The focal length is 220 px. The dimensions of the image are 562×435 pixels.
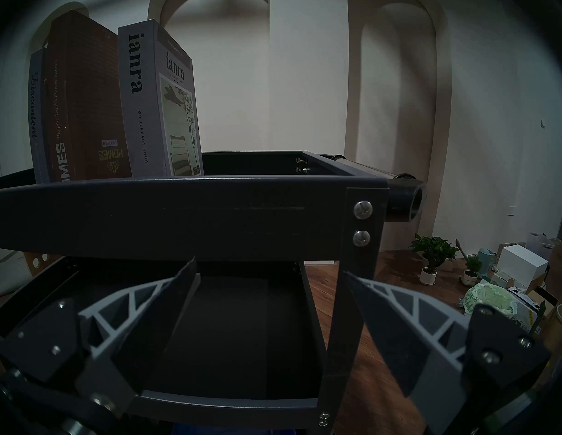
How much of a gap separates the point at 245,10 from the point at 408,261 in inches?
88.43

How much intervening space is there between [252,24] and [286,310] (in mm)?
1774

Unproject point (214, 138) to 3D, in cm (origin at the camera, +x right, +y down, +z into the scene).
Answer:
(-48.3, -57.7, 157.8)

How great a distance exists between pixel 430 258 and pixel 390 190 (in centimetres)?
164.7

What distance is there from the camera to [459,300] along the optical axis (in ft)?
4.142

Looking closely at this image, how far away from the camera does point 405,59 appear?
145.7 centimetres

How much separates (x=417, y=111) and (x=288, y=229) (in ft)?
6.413

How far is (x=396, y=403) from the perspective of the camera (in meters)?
0.719

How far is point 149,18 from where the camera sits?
1146 mm

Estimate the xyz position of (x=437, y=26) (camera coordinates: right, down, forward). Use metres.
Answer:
(1.215, -1.463, 1.311)

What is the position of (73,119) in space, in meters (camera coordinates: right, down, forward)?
(-0.250, -0.118, 0.214)

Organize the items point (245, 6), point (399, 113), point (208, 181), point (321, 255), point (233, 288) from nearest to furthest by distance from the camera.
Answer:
point (208, 181) → point (321, 255) → point (233, 288) → point (245, 6) → point (399, 113)

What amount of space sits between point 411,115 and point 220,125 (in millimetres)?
1442

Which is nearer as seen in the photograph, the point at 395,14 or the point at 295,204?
the point at 295,204

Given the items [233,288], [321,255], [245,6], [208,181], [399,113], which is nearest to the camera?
[208,181]

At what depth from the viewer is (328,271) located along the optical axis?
1628 millimetres

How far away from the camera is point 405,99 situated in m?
1.550

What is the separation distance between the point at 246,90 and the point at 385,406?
188.5cm

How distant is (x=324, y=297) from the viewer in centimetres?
134.5

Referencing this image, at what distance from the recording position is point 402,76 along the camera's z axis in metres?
1.497

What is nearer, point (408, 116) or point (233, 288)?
point (233, 288)

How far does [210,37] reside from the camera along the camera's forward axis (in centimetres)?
135.4
